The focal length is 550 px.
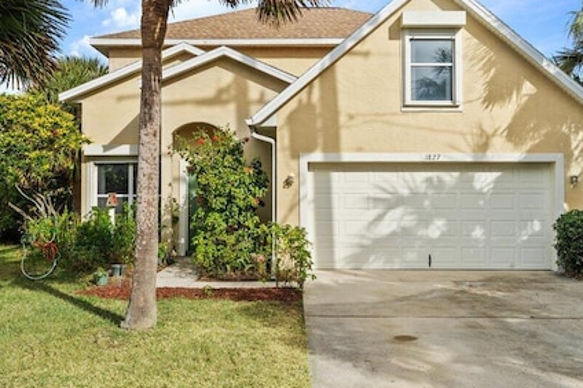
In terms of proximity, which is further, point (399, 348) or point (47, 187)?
point (47, 187)

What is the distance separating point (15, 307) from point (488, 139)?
9635 millimetres

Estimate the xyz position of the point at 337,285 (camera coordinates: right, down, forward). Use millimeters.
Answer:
(871, 1719, 10426)

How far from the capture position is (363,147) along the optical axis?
468 inches

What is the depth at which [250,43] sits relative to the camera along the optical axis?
1709 centimetres

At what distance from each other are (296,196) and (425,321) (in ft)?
15.5

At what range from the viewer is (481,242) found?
39.6 feet

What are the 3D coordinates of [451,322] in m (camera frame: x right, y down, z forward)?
(2.24, 1.79, 7.72)

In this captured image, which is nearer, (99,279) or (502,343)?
(502,343)

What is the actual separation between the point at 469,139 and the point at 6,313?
30.8ft

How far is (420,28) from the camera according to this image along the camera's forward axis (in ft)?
38.9

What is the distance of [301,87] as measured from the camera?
11.6m

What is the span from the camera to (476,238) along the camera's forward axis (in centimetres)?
1207

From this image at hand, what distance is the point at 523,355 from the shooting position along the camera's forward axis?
20.6 ft

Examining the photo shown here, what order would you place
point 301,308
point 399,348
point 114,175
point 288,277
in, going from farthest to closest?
1. point 114,175
2. point 288,277
3. point 301,308
4. point 399,348

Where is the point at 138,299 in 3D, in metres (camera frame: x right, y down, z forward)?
(-1.98, 1.35, 7.16)

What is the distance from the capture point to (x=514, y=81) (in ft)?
38.7

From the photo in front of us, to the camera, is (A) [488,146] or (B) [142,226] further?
(A) [488,146]

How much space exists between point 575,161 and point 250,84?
305 inches

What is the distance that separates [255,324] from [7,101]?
12.6 metres

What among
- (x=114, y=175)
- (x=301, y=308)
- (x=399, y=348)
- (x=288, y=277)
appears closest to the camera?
(x=399, y=348)

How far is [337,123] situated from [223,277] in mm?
4040

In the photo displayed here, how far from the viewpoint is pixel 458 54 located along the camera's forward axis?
1183cm
